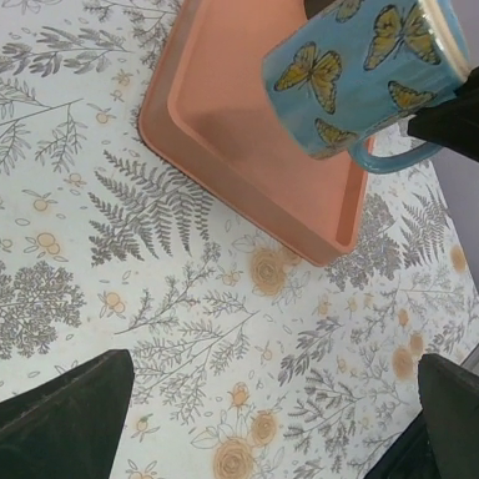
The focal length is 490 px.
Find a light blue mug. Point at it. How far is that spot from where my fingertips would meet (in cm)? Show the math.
Where the fingertips would meet: pixel (273, 363), depth ≈ 14.9 cm
Light blue mug: pixel (367, 62), depth ≈ 28.7 cm
Ahead = object depth - fingertip depth = 28.7 - 14.9 = 13.8 cm
Right of the fingertips ≈ 5.4 cm
Down from the fingertips ≈ -16.0 cm
Distance = sqrt(ahead^2 + right^2 + down^2) = sqrt(13.8^2 + 5.4^2 + (-16.0)^2) = 21.8 cm
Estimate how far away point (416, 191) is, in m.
0.655
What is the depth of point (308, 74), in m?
0.315
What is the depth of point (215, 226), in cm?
42.5
